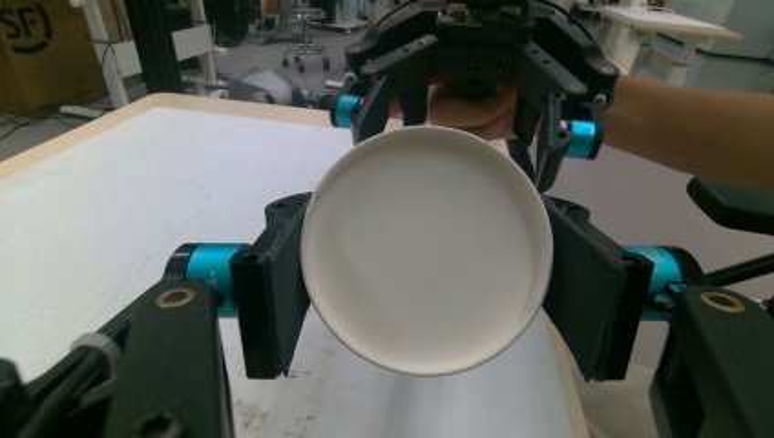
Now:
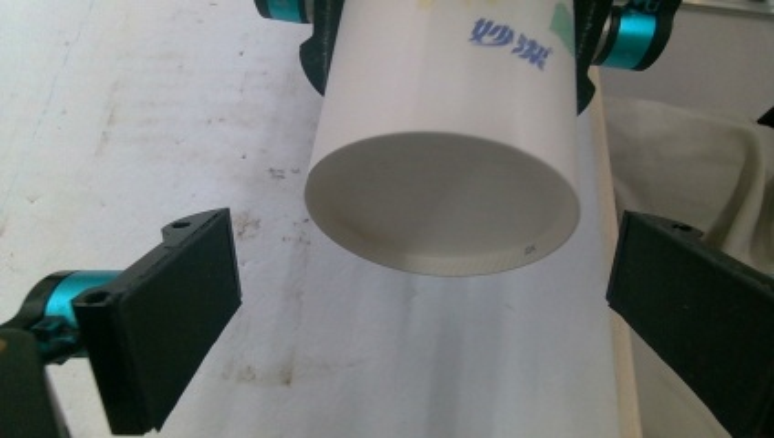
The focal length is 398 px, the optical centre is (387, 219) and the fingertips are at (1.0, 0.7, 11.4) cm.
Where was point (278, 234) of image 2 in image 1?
[281, 428]
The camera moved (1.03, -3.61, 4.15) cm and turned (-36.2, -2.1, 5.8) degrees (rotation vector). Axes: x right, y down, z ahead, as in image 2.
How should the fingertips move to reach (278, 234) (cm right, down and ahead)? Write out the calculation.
Same point in image 1: (281, 428)
Lens distortion: small
Corrected for the turn = (281, 428) rotated by (36.2, 2.1, -5.8) degrees = (315, 167)
Parallax in y = 167 - 234 = -67 px
Pixels from centre = 167 - 219 = -52 px
Depth = (focal length * move down - pixels from centre * move ahead) / parallax = (398 * (-3.61) - (-52) * 4.15) / (-67) = (-1436.78 - (-215.8)) / (-67) = -1220.98 / (-67) = 18.2 cm
Right of the camera = (x - centre x) * depth / focal length = (278 - 387) * 18.2 / 398 = -5.0 cm
Down from the camera = (y - centre y) * depth / focal length = (234 - 219) * 18.2 / 398 = 0.7 cm
From the fingertips = (right, down, depth) - fingertips = (-5.0, 0.7, 18.2) - (1.0, 0.7, 11.4) = (-6.0, 0.0, 6.8) cm
Between the fingers? no
